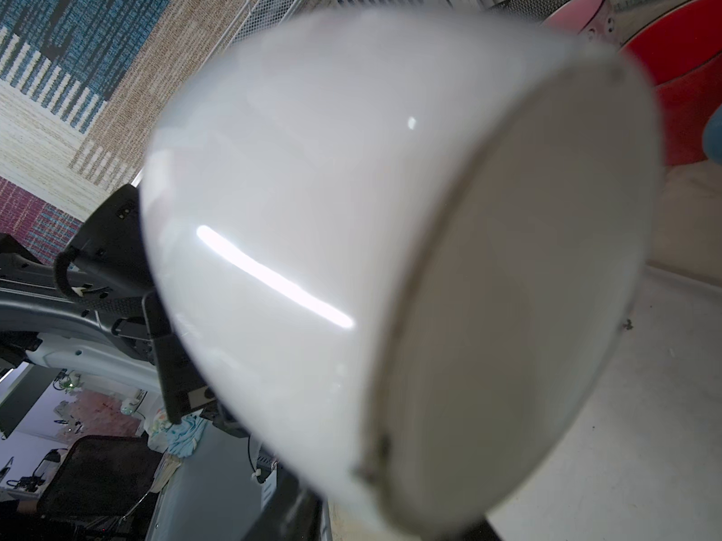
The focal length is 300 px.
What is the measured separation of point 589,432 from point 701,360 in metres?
0.080

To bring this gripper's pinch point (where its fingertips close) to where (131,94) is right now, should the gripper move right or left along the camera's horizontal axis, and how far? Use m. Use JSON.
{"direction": "left", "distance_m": 0.402}

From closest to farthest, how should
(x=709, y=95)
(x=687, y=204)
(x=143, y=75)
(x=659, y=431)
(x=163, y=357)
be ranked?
(x=163, y=357), (x=659, y=431), (x=709, y=95), (x=687, y=204), (x=143, y=75)

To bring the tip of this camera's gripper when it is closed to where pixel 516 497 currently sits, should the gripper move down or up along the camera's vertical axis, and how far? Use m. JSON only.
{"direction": "down", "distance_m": 0.109}

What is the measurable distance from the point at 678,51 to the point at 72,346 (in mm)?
670

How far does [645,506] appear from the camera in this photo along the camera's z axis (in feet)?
0.569

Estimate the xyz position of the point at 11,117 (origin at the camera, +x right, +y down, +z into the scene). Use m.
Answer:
(-0.579, -0.238, 0.523)

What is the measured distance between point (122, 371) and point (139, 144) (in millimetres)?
396

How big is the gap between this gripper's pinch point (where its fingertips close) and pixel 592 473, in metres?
0.199

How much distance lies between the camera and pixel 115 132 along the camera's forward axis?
0.558 m

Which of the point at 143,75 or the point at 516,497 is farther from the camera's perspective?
the point at 143,75

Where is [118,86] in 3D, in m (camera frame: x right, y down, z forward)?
(-0.417, -0.297, 0.535)

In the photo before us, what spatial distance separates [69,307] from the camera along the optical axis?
0.938 feet

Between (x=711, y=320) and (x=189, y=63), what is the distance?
73.6cm

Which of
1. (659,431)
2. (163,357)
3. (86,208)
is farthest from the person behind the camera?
(86,208)

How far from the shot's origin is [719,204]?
0.719ft

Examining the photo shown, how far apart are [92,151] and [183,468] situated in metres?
0.685

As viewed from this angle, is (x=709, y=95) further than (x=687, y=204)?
No

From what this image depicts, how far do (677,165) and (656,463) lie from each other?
0.231 metres

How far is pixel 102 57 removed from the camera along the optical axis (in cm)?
51.6

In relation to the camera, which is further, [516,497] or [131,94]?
[131,94]

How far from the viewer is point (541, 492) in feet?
0.701

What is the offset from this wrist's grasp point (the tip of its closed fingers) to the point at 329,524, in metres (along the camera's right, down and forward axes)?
(-0.036, 0.212, 0.244)

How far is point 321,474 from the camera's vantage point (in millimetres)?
52

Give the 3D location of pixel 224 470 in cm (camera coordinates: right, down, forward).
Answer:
(-26.1, 35.9, 59.8)

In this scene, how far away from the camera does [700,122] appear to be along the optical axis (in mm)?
218

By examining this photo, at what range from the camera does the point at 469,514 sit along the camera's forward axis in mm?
60
